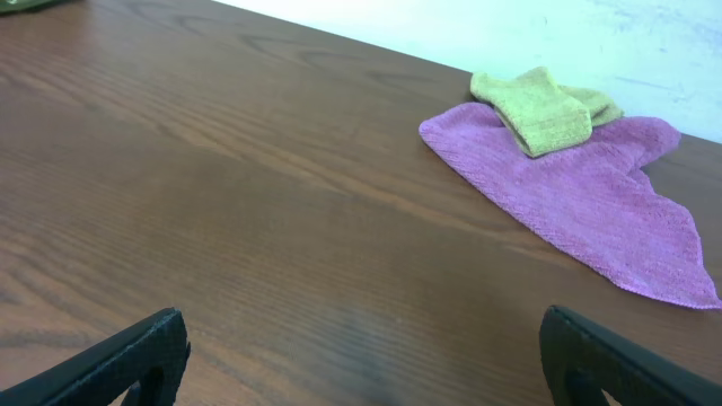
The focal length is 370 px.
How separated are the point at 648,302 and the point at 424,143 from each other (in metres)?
0.25

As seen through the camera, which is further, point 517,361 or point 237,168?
point 237,168

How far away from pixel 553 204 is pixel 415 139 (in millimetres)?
156

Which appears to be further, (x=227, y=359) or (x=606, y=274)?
(x=606, y=274)

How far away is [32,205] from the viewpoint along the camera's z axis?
0.27 meters

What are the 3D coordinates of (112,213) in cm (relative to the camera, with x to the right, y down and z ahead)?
(-18.7, 0.9, 27.7)

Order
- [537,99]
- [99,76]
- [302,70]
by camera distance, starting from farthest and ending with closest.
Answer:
1. [302,70]
2. [537,99]
3. [99,76]

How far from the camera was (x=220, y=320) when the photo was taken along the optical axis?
233 mm

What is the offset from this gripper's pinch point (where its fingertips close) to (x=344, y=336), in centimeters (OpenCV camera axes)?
(-0.8, 5.4, 14.4)

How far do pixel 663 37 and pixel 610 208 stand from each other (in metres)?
0.29

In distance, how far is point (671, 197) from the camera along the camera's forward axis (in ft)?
1.35

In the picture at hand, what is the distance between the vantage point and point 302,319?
0.796 ft

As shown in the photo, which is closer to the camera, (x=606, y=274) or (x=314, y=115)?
(x=606, y=274)

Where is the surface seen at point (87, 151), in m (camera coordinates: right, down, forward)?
(-0.238, -0.044, 0.319)

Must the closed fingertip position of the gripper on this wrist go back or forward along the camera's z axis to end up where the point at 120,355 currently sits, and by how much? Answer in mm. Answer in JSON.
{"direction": "back", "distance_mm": 25}

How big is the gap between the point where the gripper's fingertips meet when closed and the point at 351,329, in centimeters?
15.7

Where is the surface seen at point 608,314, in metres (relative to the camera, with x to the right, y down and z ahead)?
(0.197, 0.089, 0.285)

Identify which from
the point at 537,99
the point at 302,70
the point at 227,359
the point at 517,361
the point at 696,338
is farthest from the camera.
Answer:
the point at 302,70

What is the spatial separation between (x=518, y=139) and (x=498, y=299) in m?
0.21

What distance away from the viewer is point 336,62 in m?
0.52

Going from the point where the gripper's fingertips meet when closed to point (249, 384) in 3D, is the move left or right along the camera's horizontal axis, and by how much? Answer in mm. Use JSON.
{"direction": "left", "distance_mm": 62}

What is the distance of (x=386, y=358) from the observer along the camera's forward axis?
233 mm

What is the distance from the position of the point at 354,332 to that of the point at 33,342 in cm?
18.7

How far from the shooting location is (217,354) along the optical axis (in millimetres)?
219

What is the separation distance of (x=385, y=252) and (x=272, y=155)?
14.8cm

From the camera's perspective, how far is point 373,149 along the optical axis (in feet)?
1.27

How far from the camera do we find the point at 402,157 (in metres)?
0.38
